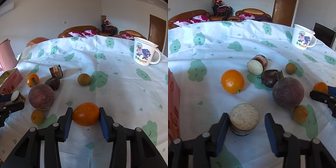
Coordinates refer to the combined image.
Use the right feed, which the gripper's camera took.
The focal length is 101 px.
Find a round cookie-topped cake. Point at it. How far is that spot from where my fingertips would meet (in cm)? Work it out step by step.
Where the fingertips would meet: pixel (246, 116), depth ≈ 13.1 cm
Round cookie-topped cake: pixel (244, 120), depth ≈ 10.3 cm
Ahead = object depth - fingertip depth = 10.3 - 13.1 = -2.8 cm
Right of the fingertips ≈ -0.2 cm
Down from the fingertips ≈ -0.3 cm
Total distance = √(ahead² + right² + down²) = √((-2.8)² + (-0.2)² + (-0.3)²) = 2.8 cm
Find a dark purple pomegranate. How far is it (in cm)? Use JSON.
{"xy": [288, 93], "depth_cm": 12.4}
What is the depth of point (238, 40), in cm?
30.8
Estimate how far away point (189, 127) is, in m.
0.114
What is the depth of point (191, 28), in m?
0.273
